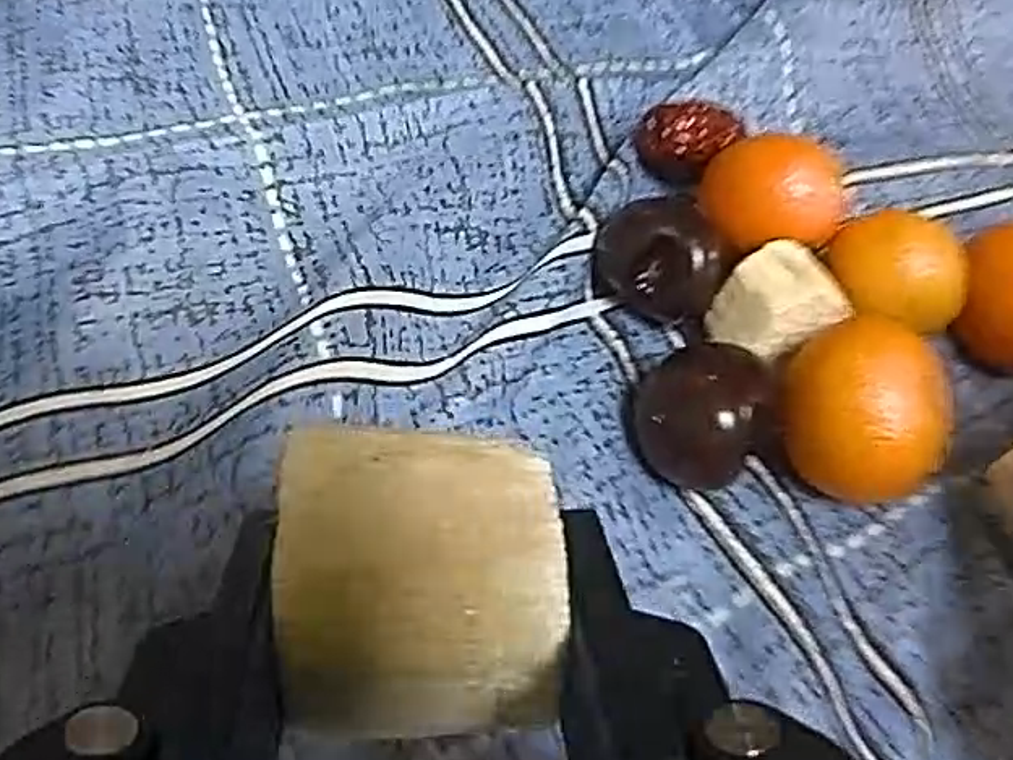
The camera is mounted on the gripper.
Query: When the red date is spotted before the pale beige fruit chunk during a straight side-to-side glance across the photo, toward which side, right or left, is the glance moving?
Result: left
Query: Assuming identical actual sizes, which would cover fewer pixels: the red date or the pale beige fruit chunk?
Result: the red date
Query: Once the picture is given a quarter turn to the right, is the pale beige fruit chunk positioned lower or higher than the red date?
Result: higher
Query: In a y-up frame laid over the photo, is the y component of the offset vector from the red date toward the pale beige fruit chunk positive or negative?
Result: negative
Query: Would the red date lead if the red date and the pale beige fruit chunk got reeled in toward the camera together?
Result: no
